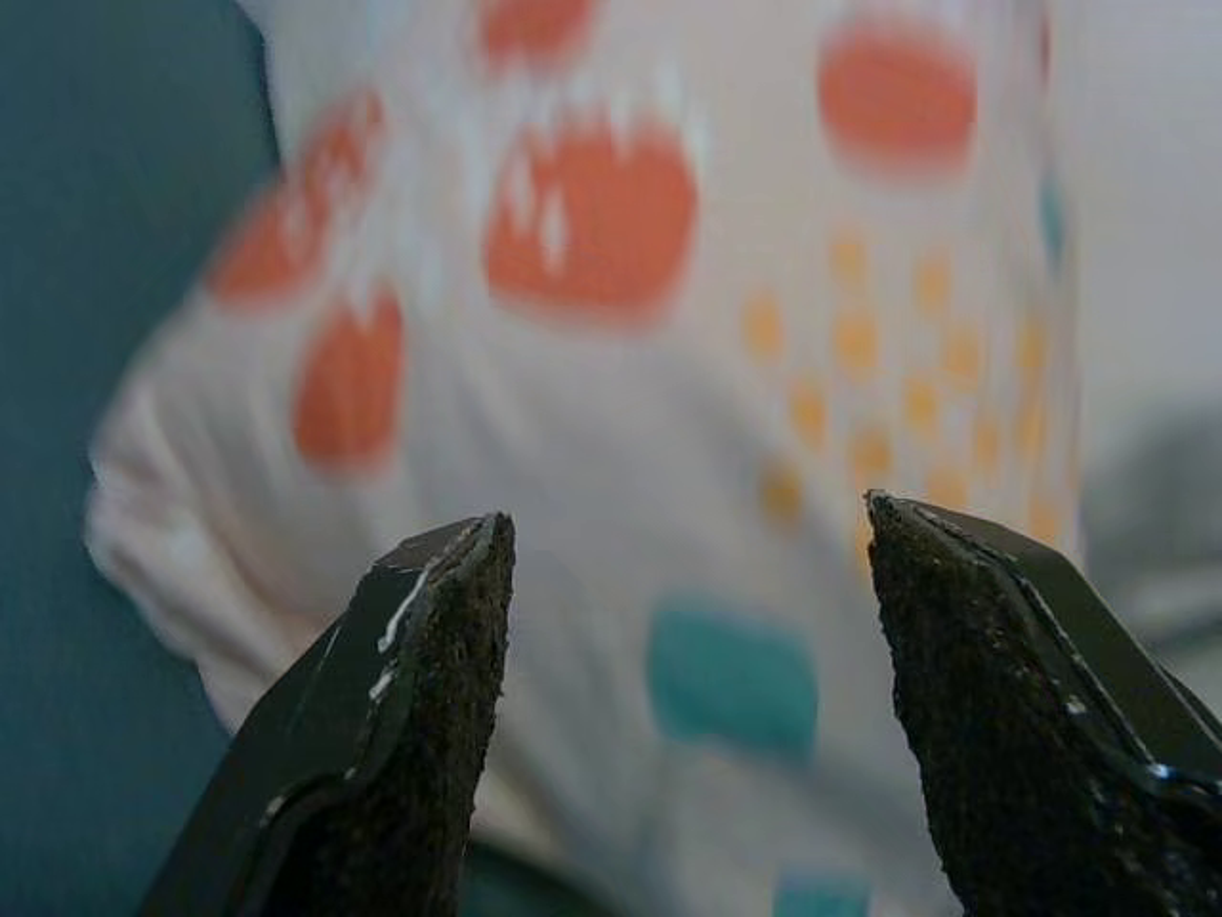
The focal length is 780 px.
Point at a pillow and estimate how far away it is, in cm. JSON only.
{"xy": [646, 277], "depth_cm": 21.6}
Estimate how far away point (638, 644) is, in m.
0.212
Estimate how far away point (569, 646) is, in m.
0.218
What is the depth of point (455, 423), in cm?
22.2
